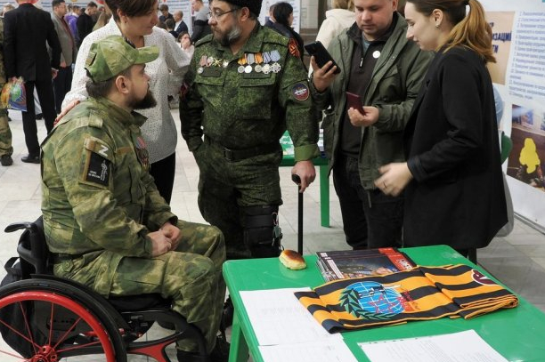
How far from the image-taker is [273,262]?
1547 millimetres

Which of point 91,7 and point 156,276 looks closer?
point 156,276

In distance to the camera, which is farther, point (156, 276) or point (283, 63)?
point (283, 63)

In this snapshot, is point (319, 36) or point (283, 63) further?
point (319, 36)

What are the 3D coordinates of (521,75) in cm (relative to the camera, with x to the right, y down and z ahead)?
(158, -67, 357)

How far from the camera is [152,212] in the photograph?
212cm

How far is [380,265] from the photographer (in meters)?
1.52

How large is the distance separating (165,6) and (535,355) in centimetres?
968

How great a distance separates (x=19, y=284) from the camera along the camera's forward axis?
1660 millimetres

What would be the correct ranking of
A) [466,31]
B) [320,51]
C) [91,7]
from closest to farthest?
[466,31] < [320,51] < [91,7]

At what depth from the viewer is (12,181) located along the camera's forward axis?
15.5 ft

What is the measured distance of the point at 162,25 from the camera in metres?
8.74

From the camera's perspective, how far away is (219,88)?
7.19ft

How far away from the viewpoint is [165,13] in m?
9.72

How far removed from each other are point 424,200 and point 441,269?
0.35m

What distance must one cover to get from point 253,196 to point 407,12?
93cm

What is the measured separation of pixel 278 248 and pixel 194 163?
3.00 m

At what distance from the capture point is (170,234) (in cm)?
201

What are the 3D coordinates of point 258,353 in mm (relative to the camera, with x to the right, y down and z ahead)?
(-28, 347, 1132)

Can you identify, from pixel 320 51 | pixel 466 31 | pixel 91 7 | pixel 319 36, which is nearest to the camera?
pixel 466 31

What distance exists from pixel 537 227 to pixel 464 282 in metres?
2.58

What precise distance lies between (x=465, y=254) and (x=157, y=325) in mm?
1383

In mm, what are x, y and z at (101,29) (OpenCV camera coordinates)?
(-683, -603, 2183)
